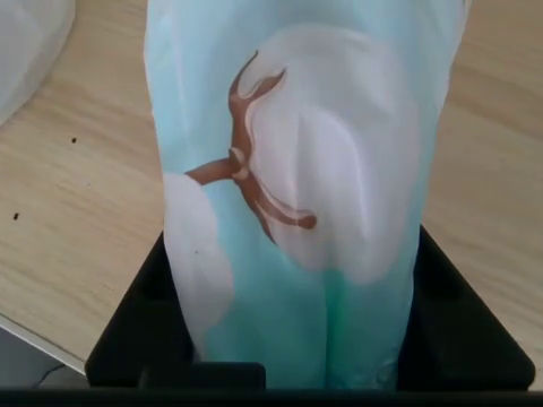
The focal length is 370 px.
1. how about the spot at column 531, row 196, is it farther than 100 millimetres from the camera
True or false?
true
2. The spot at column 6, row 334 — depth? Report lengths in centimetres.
16.4
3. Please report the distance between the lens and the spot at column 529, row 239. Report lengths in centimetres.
20.1
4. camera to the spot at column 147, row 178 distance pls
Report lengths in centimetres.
19.9
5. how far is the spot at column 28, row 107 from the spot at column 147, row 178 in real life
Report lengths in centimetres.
9.0
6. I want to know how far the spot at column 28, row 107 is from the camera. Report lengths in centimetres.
21.5
